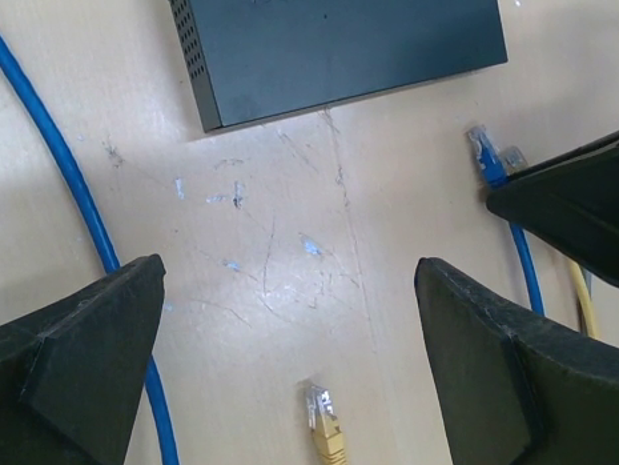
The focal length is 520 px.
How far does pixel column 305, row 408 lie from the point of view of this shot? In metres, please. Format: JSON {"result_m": 0.250}
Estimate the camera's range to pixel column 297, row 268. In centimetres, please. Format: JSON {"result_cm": 24.3}
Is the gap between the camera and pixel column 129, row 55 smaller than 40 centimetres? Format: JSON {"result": true}
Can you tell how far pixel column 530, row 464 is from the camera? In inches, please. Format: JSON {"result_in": 3.0}
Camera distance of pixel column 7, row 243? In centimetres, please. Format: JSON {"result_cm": 18.8}
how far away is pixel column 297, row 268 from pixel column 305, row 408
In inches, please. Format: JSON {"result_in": 2.6}
